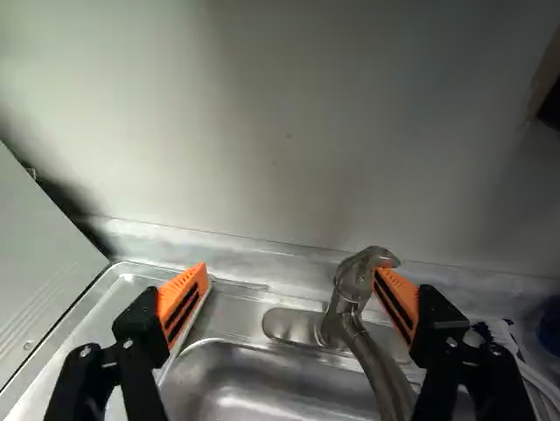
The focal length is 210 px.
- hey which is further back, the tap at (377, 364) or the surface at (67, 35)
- The surface at (67, 35).
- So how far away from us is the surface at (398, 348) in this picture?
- 32.2cm.
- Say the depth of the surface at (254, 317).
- 36.5cm.
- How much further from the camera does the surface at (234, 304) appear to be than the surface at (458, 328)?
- 27.8cm.
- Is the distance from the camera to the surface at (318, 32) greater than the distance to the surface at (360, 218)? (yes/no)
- No.
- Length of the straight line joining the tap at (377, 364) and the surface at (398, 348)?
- 20.2cm.
